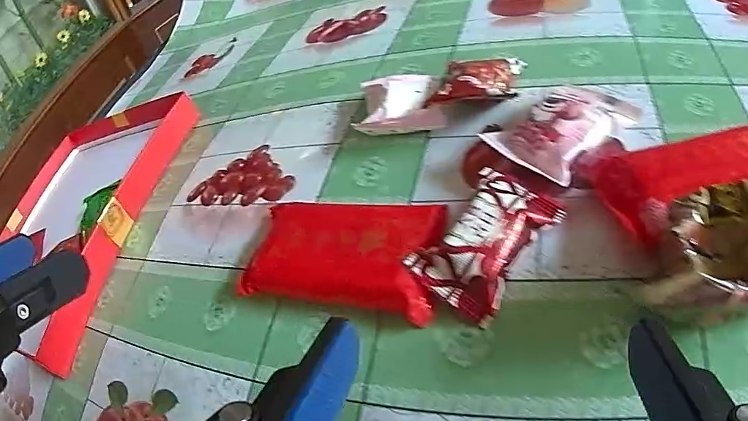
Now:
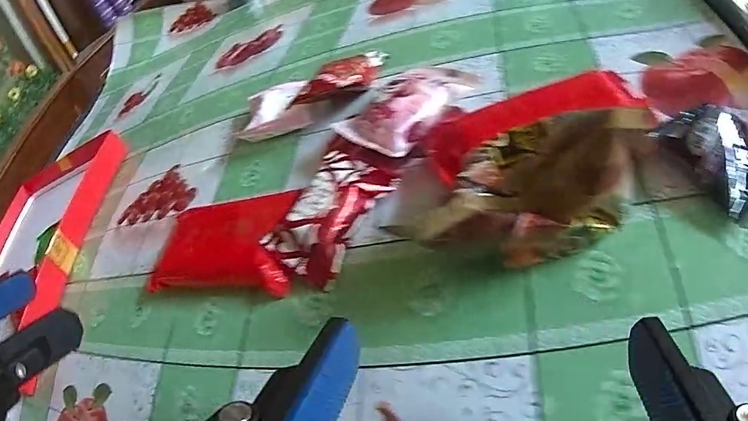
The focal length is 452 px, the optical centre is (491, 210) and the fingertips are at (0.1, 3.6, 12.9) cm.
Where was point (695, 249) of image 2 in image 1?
out of view
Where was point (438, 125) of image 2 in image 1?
[602, 157]
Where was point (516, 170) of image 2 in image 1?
[720, 232]
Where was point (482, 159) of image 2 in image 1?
[691, 215]
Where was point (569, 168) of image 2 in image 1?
out of view
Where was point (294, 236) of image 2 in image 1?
[451, 264]
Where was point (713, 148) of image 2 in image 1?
out of view
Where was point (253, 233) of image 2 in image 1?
[386, 247]
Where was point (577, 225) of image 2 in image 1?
out of view
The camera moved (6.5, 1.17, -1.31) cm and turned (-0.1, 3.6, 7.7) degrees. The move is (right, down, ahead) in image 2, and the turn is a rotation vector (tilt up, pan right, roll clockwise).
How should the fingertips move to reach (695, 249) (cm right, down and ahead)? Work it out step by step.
Match in image 1: out of view, so can't triangulate
Estimated depth ≈ 16.8 cm
Right of the camera ≈ 8.2 cm
Down from the camera ≈ 1.6 cm
From the fingertips = (right, down, depth) - fingertips = (8.2, 1.6, 16.8) - (0.1, 3.6, 12.9) = (8.1, -2.0, 3.9) cm
Is that point where the fingertips would close? no
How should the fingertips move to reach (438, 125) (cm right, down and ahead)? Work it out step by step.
Match in image 1: (602, 157)
Lens distortion: small
Corrected for the turn = (602, 157) rotated by (0.1, -3.6, -7.7) degrees = (564, 145)
Parallax in x = 564 - 438 = 126 px
Pixels from centre = 564 - 491 = 73 px
Depth = (focal length × move right - pixels from centre × move ahead) / parallax = (452 × 6.5 - 73 × (-1.31)) / 126 = (2938 - (-95.63)) / 126 = 3033.63 / 126 = 24.1 cm
Right of the camera = (x - centre x) × depth / focal length = (438 - 491) × 24.1 / 452 = -2.8 cm
Down from the camera = (y - centre y) × depth / focal length = (125 - 210) × 24.1 / 452 = -4.5 cm
From the fingertips = (right, down, depth) - fingertips = (-2.8, -4.5, 24.1) - (0.1, 3.6, 12.9) = (-2.9, -8.1, 11.2) cm
Is that point where the fingertips would close? no
